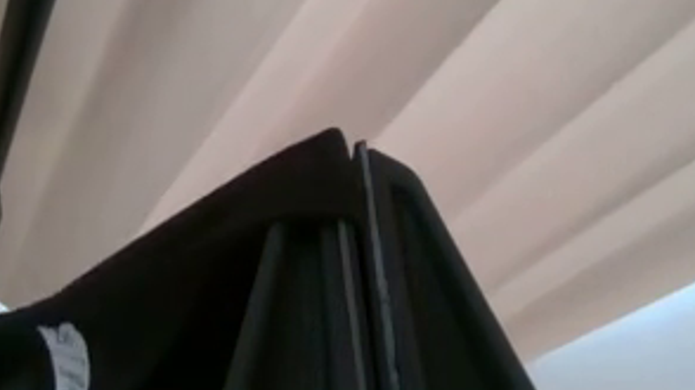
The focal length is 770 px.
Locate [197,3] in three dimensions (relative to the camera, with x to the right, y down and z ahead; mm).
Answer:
(-137, -174, 691)

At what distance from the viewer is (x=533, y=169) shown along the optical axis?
87.3cm

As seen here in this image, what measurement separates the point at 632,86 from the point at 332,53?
28.8cm

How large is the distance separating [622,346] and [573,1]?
0.672 meters

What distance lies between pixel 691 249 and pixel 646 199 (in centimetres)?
13.3

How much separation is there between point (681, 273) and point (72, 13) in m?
0.826

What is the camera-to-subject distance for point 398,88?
755 millimetres

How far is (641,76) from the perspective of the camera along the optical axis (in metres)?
0.741

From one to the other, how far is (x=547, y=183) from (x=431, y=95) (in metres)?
0.217

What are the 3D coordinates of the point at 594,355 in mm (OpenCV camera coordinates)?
(381, 249, 1210)

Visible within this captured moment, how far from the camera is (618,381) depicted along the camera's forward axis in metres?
1.161

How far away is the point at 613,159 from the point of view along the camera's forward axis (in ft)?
2.793

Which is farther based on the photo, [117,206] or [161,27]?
[117,206]

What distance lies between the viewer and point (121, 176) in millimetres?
903

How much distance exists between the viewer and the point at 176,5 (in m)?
0.703

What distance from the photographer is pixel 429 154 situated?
0.845 m

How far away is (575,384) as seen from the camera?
1232mm

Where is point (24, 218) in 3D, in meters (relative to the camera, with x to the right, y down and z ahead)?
(-0.455, 0.033, 1.047)

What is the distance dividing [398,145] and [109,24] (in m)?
0.324
